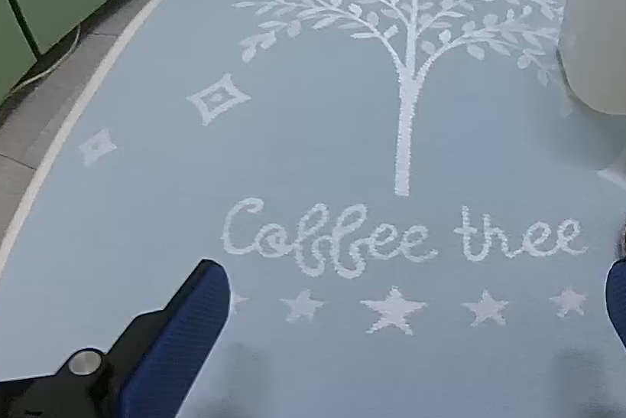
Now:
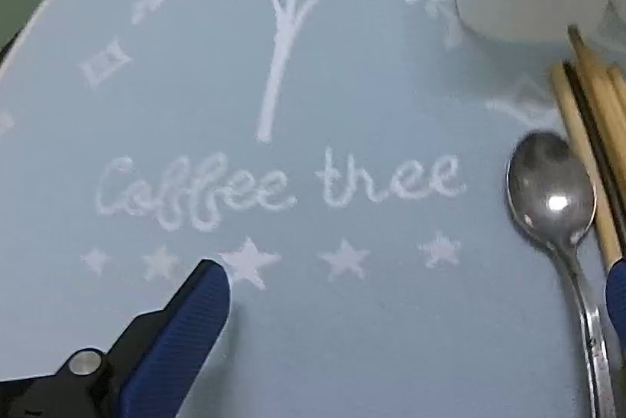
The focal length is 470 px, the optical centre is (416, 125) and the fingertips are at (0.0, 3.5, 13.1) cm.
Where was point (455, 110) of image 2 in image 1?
[572, 177]
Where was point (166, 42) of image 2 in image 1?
[282, 83]
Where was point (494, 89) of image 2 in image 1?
[604, 159]
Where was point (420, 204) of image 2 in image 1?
[549, 262]
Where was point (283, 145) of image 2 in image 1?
[420, 200]
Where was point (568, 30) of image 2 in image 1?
out of view
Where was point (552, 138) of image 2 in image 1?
out of view
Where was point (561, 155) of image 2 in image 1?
out of view
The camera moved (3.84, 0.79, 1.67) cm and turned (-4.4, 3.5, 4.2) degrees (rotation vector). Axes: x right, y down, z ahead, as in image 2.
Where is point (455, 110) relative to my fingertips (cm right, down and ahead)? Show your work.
Match in image 1: (572, 177)
Lens distortion: too large to triangulate
Estimated depth ≈ 16.7 cm
Right of the camera = (x - centre x) * depth / focal length = (455 - 416) * 16.7 / 470 = 1.4 cm
Down from the camera = (y - centre y) * depth / focal length = (110 - 125) * 16.7 / 470 = -0.5 cm
Offset = (right, down, depth) - fingertips = (1.4, -0.5, 16.7) - (0.0, 3.5, 13.1) = (1.4, -4.0, 3.6) cm
Is that point where the fingertips would close? no
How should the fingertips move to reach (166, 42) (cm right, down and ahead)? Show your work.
Match in image 1: (282, 83)
Lens distortion: too large to triangulate
Estimated depth ≈ 19.2 cm
Right of the camera ≈ -11.6 cm
Down from the camera ≈ -3.8 cm
Offset = (right, down, depth) - fingertips = (-11.6, -3.8, 19.2) - (0.0, 3.5, 13.1) = (-11.6, -7.3, 6.1) cm
Is that point where the fingertips would close? no
